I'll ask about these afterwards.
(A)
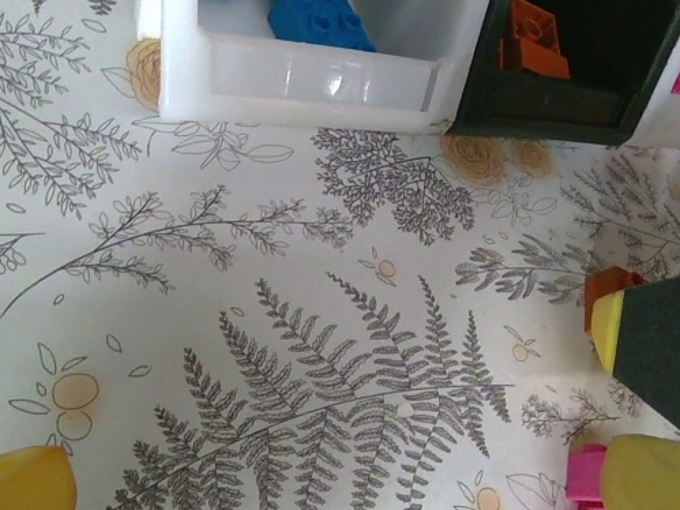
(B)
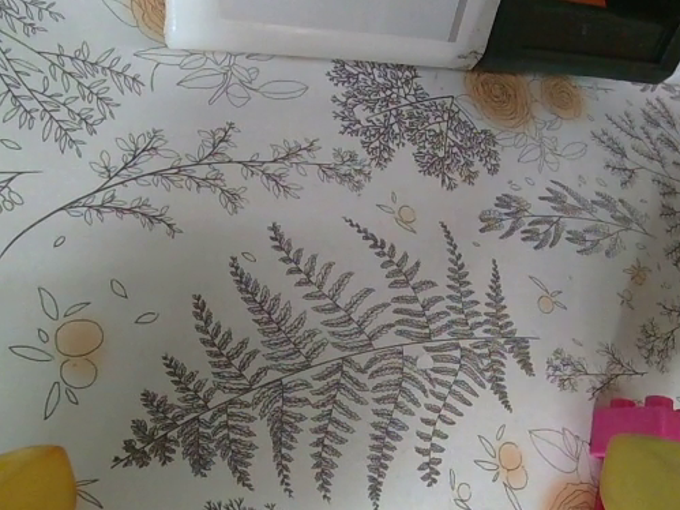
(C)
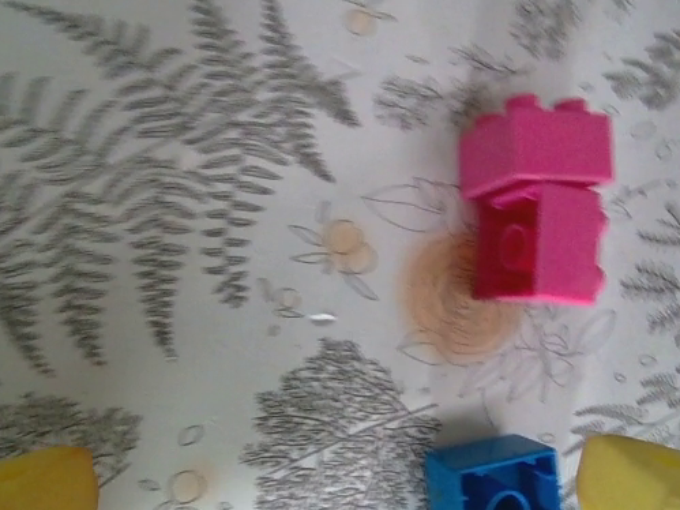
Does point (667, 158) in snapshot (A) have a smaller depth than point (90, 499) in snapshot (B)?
No.

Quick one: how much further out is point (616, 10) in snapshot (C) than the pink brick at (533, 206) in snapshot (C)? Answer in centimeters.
About 4.5 cm.

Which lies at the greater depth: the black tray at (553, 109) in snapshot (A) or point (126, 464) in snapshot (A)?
The black tray at (553, 109) in snapshot (A).

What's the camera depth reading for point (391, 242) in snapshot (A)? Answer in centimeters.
About 23.1 cm.

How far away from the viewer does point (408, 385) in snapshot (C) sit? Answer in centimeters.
About 15.9 cm.

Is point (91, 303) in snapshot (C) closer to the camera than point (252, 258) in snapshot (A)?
Yes.

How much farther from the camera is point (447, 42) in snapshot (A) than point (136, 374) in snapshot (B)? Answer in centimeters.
6.1 cm.

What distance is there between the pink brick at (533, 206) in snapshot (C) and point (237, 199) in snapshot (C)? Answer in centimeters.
About 8.3 cm.

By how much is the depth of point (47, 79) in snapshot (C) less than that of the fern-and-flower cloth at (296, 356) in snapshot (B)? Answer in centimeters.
3.7 cm.

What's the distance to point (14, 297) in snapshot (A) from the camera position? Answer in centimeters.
About 16.0 cm.

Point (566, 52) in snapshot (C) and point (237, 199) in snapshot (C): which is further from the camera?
Point (566, 52) in snapshot (C).

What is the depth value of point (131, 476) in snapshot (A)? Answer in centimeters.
About 15.6 cm.

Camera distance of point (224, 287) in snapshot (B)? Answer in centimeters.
About 17.3 cm.

